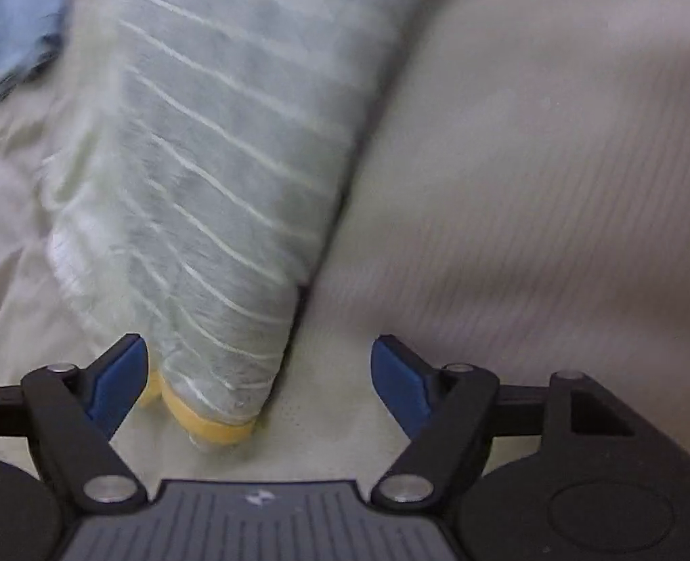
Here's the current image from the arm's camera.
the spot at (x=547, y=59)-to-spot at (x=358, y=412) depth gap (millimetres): 47
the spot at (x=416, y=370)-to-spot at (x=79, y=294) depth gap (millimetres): 184
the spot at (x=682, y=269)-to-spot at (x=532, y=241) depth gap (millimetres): 23
